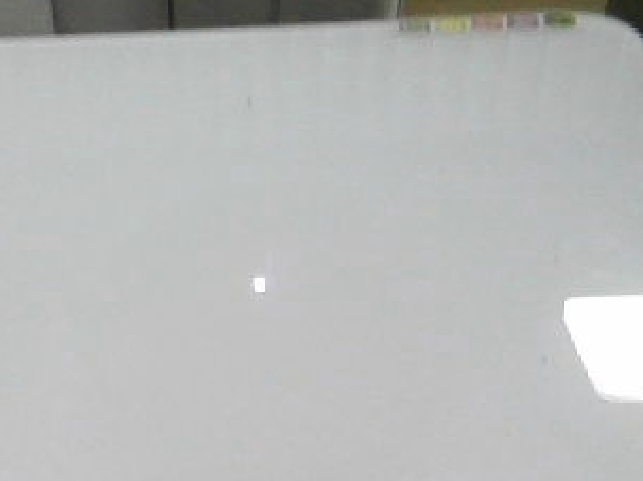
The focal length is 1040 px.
Operator: Please give distance of the spot at pixel (138,289) from the spot at pixel (554,153). Answer in cm.
Robot: 28.5 centimetres
Operator: What's the length of the vector from the spot at pixel (259,397) to the spot at pixel (298,60)? Answer in cm.
Robot: 37.7 centimetres
Operator: Checking: how far is the spot at pixel (62,365) from my camera right now? Answer in cm.
Robot: 49.9 centimetres
Operator: How far apart are the spot at pixel (62,365) and the spot at pixel (253,342) in real space, point to point? Answer in cm.
Robot: 9.5 centimetres
Operator: Which one is more distant from the lens: the spot at pixel (300,388) or the spot at pixel (298,60)?
Robot: The spot at pixel (298,60)
